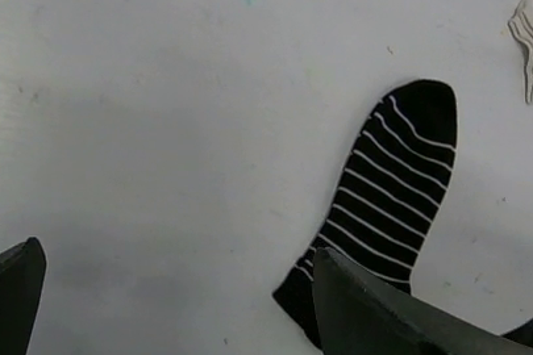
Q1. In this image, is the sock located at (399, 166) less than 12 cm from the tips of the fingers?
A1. No

